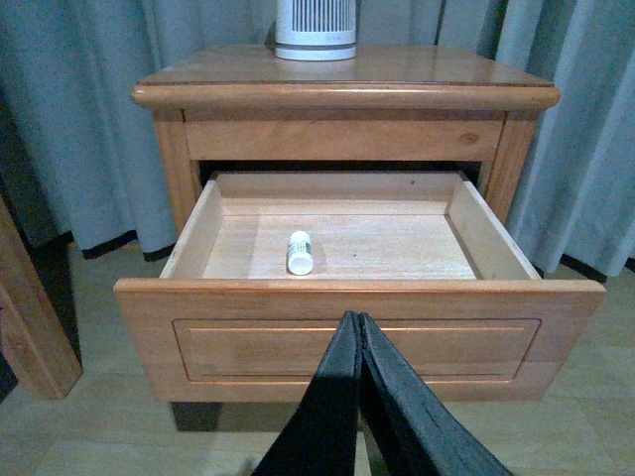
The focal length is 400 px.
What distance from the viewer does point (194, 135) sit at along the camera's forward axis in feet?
1.557

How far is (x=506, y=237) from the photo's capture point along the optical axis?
16.62 inches

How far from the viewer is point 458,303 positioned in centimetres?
30.8

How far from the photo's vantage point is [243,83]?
1.452 feet

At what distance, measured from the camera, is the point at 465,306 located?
31.0 cm

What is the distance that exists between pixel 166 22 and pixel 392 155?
0.504 metres

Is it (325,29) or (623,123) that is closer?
(325,29)

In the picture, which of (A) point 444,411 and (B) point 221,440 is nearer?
(A) point 444,411

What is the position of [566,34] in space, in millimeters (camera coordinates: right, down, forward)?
(432, -364, 681)

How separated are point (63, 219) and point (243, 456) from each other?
0.751 m

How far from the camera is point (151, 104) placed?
444mm

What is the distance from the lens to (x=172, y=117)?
45.9 centimetres

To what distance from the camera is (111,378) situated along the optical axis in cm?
68.8

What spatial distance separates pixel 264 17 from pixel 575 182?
2.358ft

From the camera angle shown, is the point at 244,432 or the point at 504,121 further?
the point at 244,432

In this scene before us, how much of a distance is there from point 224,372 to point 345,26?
1.713ft

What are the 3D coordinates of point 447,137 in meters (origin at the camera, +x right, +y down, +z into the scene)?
(0.159, -0.130, 0.481)

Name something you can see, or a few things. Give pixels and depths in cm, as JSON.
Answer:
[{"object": "wooden leg", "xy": [30, 316], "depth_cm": 58.3}]
